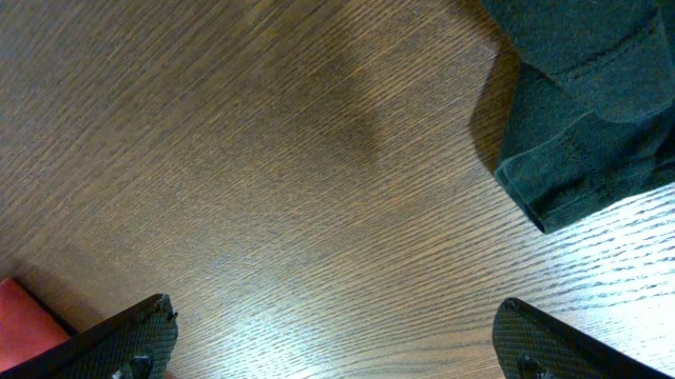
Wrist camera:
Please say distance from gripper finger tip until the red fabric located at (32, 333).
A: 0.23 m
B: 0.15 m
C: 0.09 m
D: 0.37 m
A
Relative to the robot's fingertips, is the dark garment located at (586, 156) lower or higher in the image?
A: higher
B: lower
A
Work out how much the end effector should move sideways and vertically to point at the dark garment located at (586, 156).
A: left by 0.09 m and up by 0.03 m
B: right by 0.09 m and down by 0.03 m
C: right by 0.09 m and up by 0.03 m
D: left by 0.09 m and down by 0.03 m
C
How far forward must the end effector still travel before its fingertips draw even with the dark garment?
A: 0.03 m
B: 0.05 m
B
